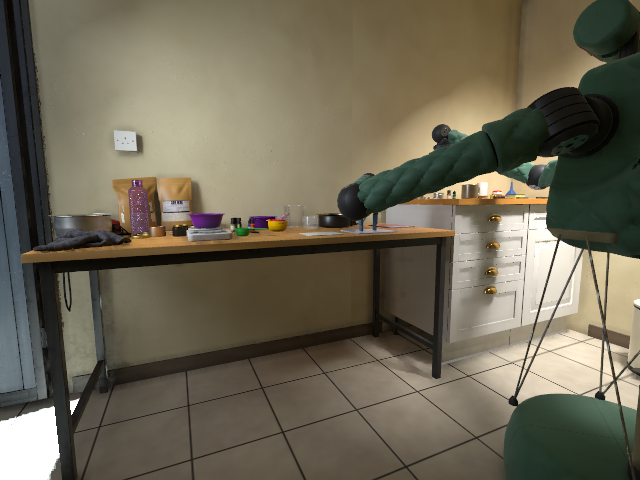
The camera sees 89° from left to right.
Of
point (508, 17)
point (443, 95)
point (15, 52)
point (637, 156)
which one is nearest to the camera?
point (637, 156)

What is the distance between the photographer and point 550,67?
2276 millimetres

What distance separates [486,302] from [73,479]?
190.3 cm

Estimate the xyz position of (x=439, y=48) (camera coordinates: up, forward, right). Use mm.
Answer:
(1281, 2171, 800)

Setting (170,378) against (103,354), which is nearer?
(103,354)

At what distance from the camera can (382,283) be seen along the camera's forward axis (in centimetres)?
218.7

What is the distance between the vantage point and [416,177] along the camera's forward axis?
877 mm

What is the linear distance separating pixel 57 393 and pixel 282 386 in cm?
88.6

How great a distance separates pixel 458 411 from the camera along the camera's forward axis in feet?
4.531

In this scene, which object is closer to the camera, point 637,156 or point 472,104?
point 637,156

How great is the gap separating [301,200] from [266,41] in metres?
0.856

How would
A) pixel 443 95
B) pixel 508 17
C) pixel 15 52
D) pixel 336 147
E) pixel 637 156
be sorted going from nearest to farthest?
pixel 637 156, pixel 15 52, pixel 336 147, pixel 443 95, pixel 508 17

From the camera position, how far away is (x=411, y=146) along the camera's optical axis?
216.4 cm

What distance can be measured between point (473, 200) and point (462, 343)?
31.78 inches

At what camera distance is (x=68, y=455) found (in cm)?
101.5

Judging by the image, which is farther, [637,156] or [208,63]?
[208,63]

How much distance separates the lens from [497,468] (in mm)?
1086

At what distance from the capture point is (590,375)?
5.444 feet

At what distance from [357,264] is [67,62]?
69.22 inches

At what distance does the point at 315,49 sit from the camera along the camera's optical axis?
71.96 inches

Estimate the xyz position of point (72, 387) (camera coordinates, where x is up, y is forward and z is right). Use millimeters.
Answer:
(-694, 1527, -1165)

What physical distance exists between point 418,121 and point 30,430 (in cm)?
252.9

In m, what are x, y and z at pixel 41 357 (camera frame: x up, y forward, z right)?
(-0.521, 1.438, -1.235)
